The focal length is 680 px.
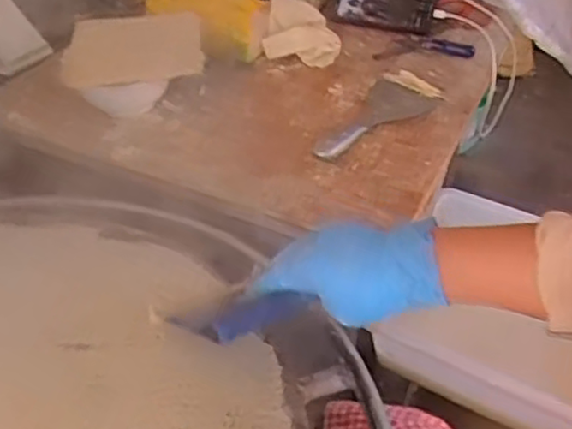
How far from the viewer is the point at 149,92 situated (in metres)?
0.829

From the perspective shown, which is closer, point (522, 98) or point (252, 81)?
point (252, 81)

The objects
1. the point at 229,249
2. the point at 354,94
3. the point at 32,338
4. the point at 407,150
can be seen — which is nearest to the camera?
the point at 32,338

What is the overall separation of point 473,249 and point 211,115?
496mm

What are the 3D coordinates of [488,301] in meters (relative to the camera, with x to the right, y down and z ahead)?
(0.138, 0.060, 0.458)

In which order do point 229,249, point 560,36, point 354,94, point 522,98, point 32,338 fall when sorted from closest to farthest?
1. point 32,338
2. point 229,249
3. point 354,94
4. point 560,36
5. point 522,98

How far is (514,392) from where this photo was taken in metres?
0.715

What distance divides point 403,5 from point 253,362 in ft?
2.222

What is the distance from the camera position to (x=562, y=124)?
1743 mm

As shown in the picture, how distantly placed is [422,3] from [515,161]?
725mm

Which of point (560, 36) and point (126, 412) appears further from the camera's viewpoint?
point (560, 36)

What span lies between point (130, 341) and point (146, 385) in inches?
1.92

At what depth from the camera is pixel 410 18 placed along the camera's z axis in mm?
1028

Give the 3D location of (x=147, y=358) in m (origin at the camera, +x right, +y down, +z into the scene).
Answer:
(-0.114, 0.119, 0.586)

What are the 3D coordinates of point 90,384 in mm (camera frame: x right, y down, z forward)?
(-155, 135, 568)

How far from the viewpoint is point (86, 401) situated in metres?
0.557

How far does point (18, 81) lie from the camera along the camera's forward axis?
96.1 centimetres

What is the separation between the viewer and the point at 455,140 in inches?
33.06

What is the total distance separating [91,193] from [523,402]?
0.530 m

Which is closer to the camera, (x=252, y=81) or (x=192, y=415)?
(x=192, y=415)

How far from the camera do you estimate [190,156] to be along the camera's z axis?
0.810 meters

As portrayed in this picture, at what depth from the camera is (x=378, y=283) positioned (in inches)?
19.07

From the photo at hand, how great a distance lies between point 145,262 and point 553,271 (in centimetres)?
38.5
